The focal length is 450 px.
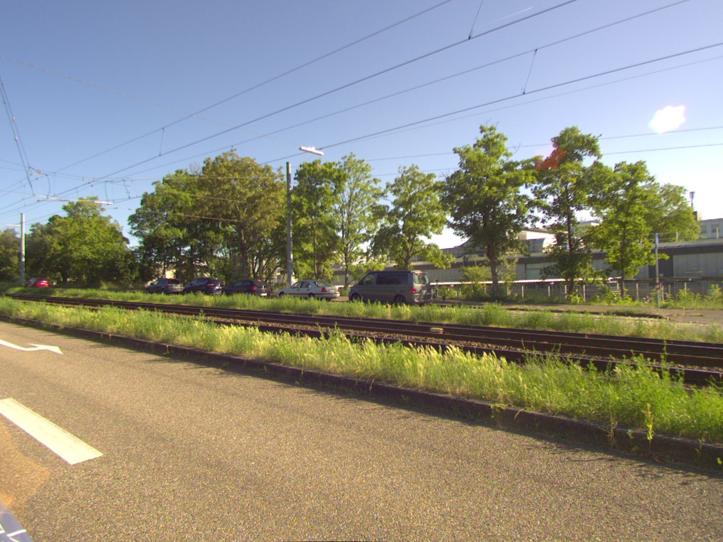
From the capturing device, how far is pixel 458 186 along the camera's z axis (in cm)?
2667

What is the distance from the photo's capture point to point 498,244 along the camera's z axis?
26.8m

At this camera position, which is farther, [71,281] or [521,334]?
[71,281]

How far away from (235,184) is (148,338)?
102ft

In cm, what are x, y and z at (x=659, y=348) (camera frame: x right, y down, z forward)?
(610, 155, 961)

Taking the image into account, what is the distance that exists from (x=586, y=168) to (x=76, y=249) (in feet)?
209

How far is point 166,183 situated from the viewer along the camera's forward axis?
52.4 metres

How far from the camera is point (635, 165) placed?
25545 millimetres

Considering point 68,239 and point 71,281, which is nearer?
point 68,239

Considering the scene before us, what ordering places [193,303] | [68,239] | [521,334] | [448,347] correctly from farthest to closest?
[68,239] → [193,303] → [521,334] → [448,347]

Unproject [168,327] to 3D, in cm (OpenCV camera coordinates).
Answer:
(-414, 119, 949)

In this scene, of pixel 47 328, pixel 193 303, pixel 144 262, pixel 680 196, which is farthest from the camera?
pixel 680 196

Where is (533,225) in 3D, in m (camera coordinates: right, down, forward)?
(10.10, -2.62, 27.04)

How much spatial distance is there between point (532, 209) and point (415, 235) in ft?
35.5

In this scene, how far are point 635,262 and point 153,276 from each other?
1980 inches

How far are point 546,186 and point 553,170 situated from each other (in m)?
0.89

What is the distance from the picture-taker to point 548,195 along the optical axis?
28.6 metres

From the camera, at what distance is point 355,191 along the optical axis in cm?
4206

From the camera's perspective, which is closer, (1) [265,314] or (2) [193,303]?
(1) [265,314]

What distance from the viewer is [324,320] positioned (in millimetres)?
15407

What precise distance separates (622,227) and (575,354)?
19.4 m

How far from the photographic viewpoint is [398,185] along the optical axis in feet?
116

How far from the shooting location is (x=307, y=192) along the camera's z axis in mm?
36694
